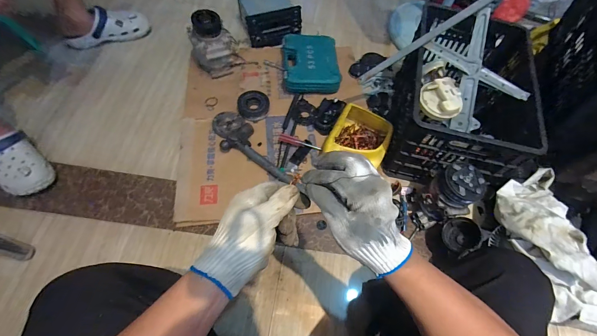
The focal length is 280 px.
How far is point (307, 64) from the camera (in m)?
0.98
